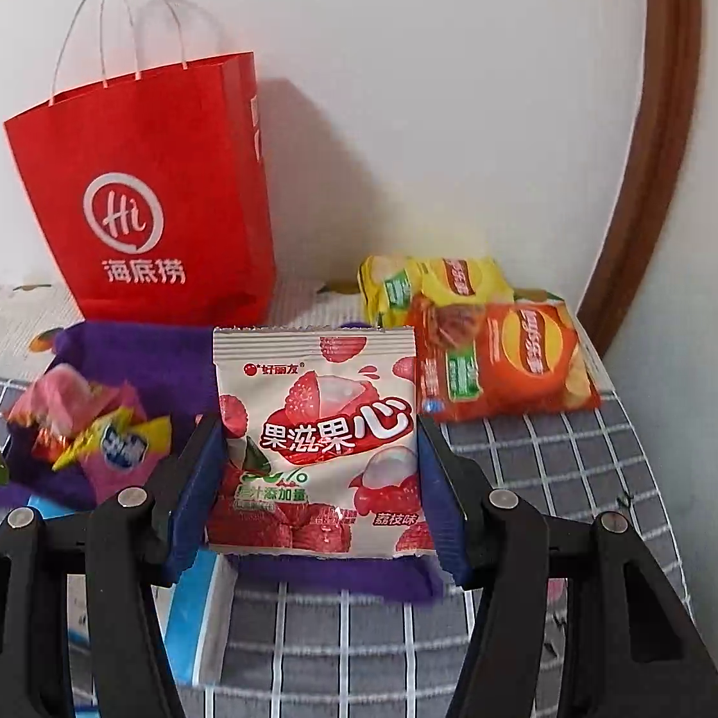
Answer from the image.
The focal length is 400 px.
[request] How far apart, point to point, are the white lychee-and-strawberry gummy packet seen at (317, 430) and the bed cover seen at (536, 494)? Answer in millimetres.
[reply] 263 millimetres.
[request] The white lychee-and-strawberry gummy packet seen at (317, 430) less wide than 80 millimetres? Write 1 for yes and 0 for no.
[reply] 1
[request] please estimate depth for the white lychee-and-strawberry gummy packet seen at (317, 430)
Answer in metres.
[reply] 0.107 metres.
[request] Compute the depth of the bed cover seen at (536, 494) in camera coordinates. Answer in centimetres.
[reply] 26.6 centimetres.
